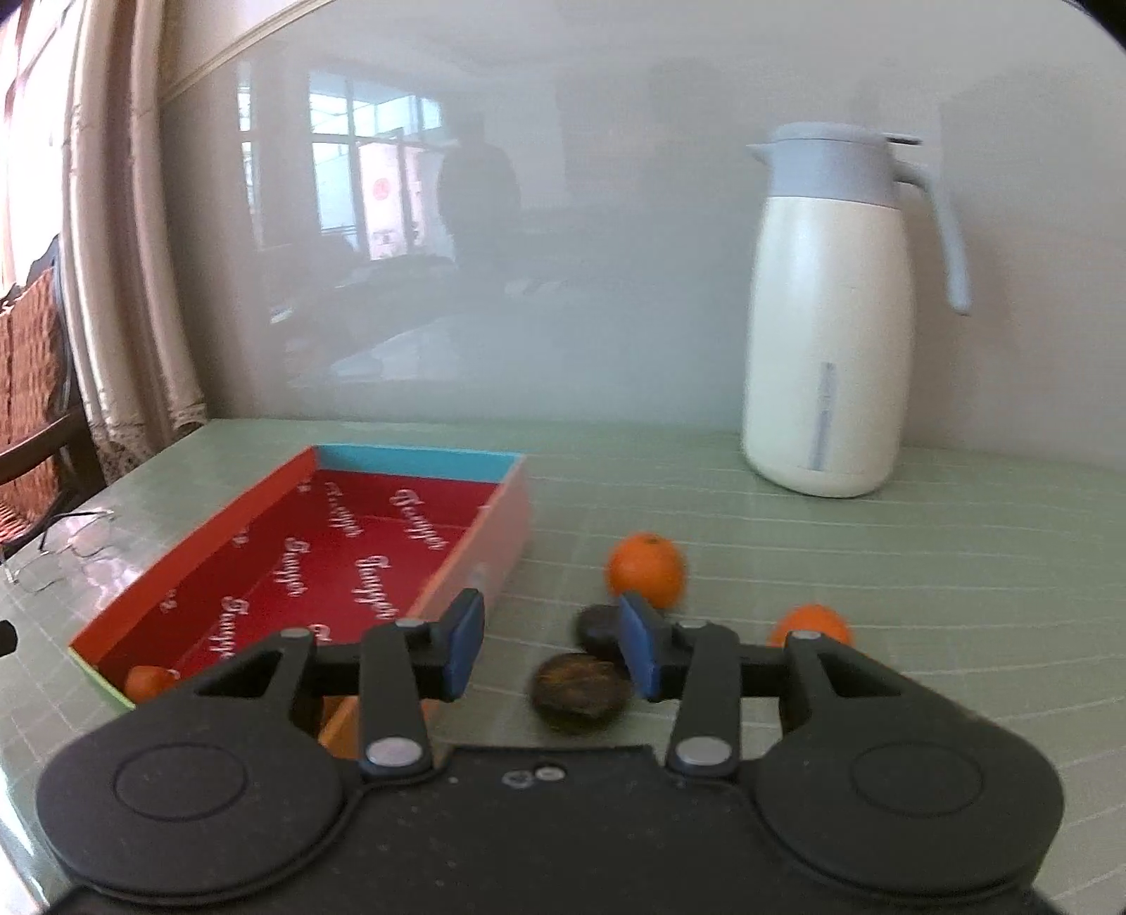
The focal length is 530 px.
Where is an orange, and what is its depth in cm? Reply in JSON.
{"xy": [647, 564], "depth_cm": 25.4}
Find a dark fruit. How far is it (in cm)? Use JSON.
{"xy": [580, 694], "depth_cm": 19.3}
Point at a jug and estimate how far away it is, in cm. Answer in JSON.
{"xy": [830, 338], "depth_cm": 30.1}
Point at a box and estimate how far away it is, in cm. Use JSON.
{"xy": [350, 538], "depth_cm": 34.6}
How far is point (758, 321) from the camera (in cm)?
34.6
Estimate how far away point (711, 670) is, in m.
0.08
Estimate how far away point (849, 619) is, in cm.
24.2
